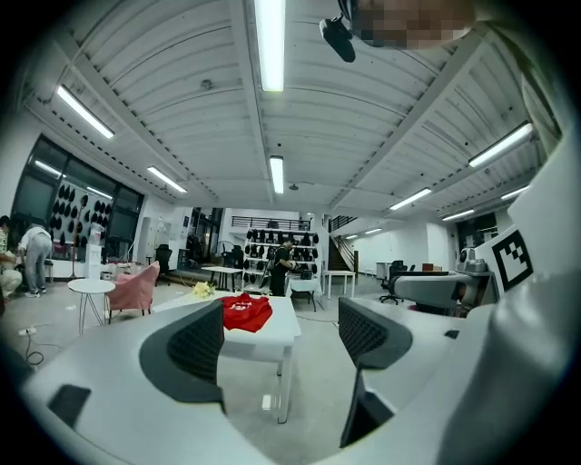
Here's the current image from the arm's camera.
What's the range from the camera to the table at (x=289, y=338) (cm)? 52.4 centimeters from the camera.
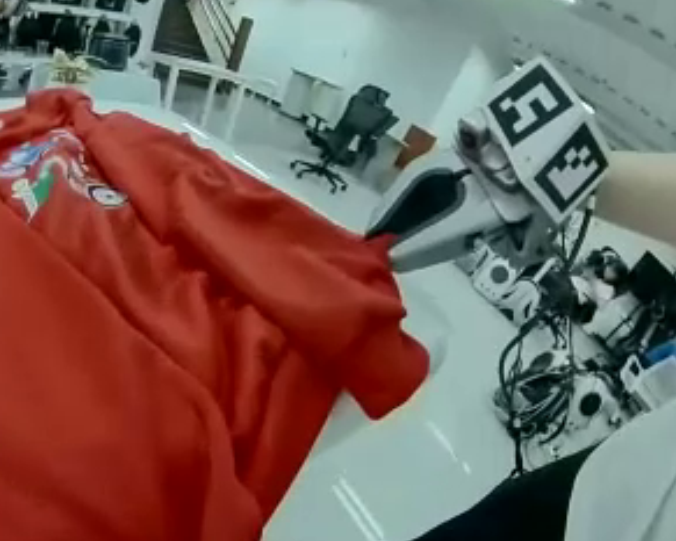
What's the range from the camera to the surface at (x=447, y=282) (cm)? 338.3 centimeters from the camera.
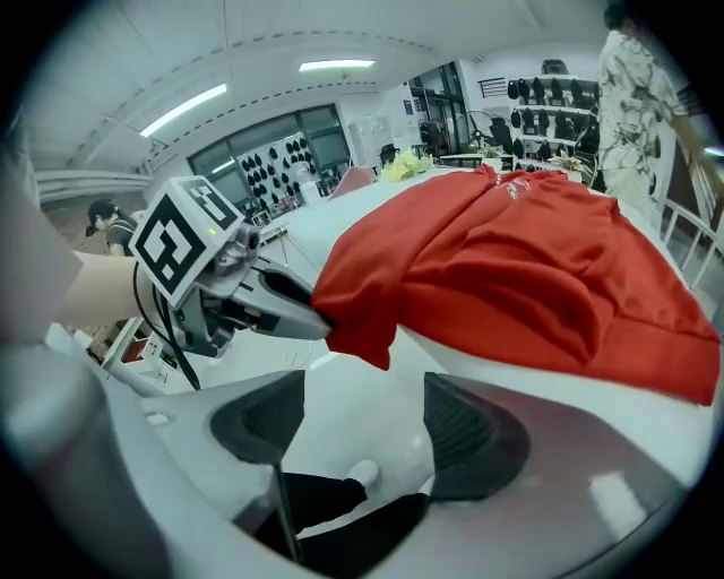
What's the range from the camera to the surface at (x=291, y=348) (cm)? 113.0 centimeters from the camera.
